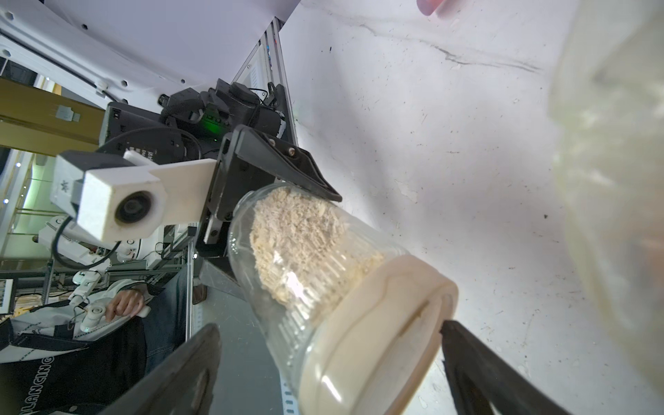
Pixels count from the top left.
Report the depth value at point [586, 98]. In centimetres, please. Roughly is fine. Answer in JSON. -> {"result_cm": 19}
Does point [523, 203] or point [453, 178] sit farther from the camera? Answer in JSON. -> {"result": "point [453, 178]"}
For this image, determine the depth of point [254, 156]. In centimetres, please. Roughly is fine. Answer in JSON. -> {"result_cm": 16}
